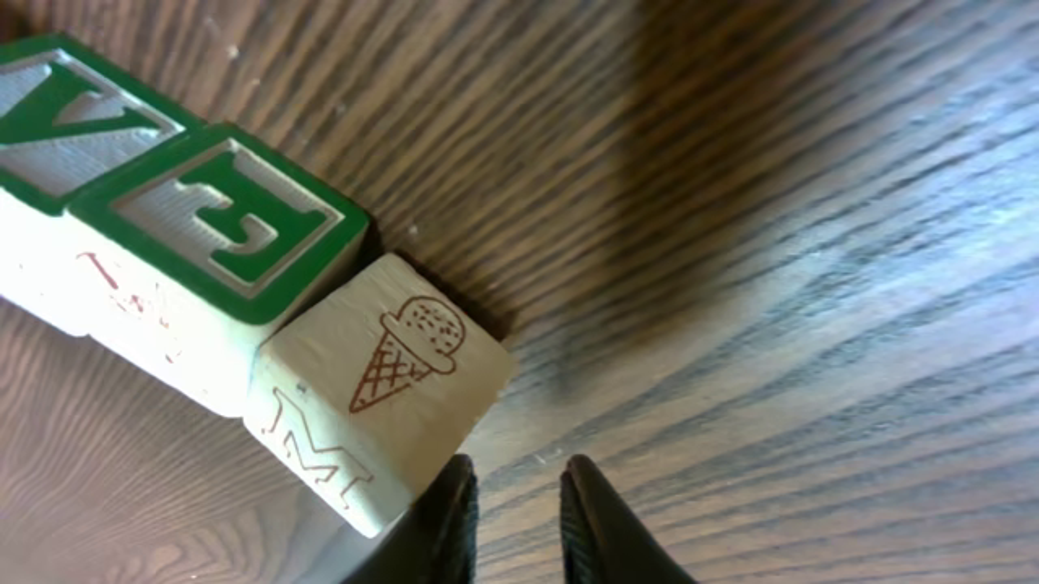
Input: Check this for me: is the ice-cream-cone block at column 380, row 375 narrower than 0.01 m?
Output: no
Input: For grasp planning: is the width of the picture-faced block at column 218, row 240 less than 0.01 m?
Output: no
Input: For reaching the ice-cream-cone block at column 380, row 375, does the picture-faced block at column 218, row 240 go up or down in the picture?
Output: down
